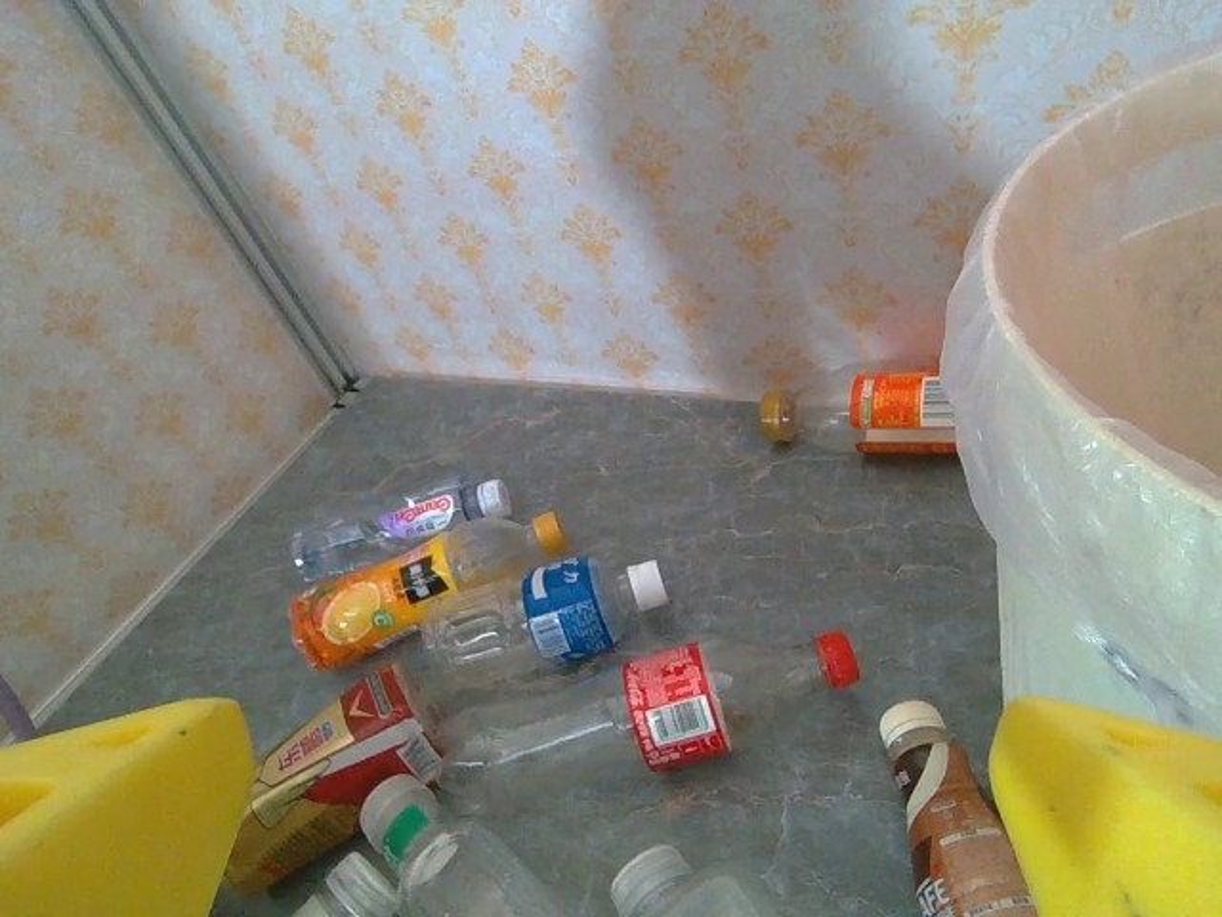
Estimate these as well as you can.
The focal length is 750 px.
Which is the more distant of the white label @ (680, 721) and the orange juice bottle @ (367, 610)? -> orange juice bottle
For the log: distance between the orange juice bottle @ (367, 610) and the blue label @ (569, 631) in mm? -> 159
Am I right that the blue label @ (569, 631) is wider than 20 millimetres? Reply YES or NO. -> YES
